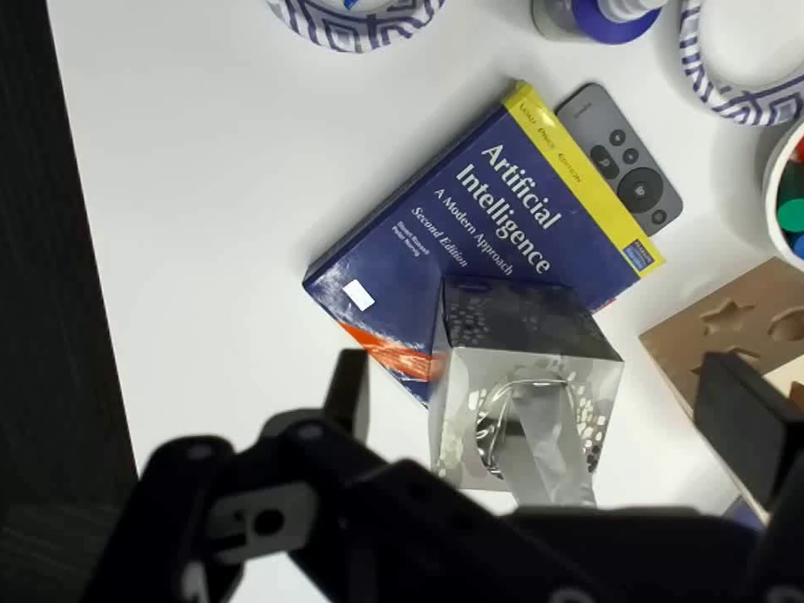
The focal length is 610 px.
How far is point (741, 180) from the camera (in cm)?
52.2
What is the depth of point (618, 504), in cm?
66.7
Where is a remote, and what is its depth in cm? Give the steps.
Location: (596, 124)
Edges: (574, 95), (671, 221)
Apparent size = √((671 - 574)² + (221 - 95)²) = 159 px
True size ≈ 13.9 cm
Distance = focal length × true size / apparent size = 610 × 13.9 / 159 = 53.3 cm
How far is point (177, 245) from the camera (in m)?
0.535
